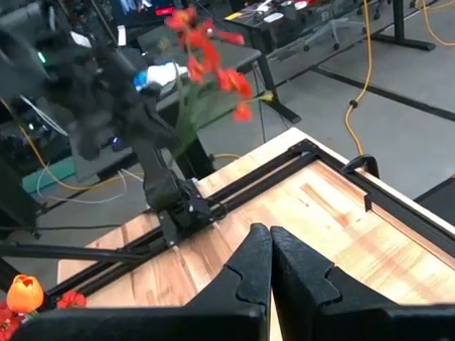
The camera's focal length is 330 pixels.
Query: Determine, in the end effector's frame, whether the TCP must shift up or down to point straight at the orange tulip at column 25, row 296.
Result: Down.
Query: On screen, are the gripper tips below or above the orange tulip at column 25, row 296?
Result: Above.
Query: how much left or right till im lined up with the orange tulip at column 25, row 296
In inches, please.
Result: 9.8 in to the left.
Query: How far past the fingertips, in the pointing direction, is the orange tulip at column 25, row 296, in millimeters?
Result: Roughly 187 mm.
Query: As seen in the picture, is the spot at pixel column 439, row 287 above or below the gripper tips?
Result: Below.
